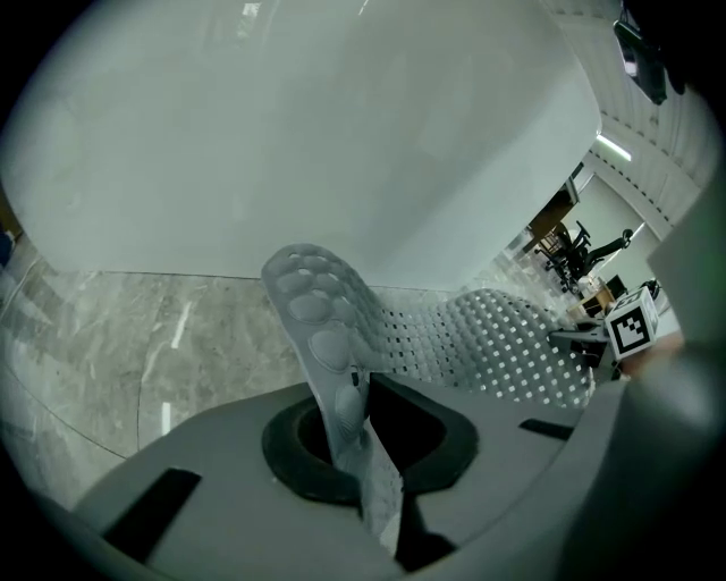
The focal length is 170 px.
Checking: how far is pixel x=454, y=213 from my camera right now?
0.238 m.

Pixel x=234, y=380: how much farther than pixel x=298, y=148?
0.058 m, approximately.

How far from the camera would you say pixel x=255, y=281 is?
Estimated at 0.290 m.

Pixel x=492, y=185 is how far from the camera?
Pixel x=492, y=185 sits about 0.197 m away.

Identify whichever of pixel x=370, y=173 and pixel x=494, y=243 lies farther from the camera.
Pixel x=494, y=243, I'd say.

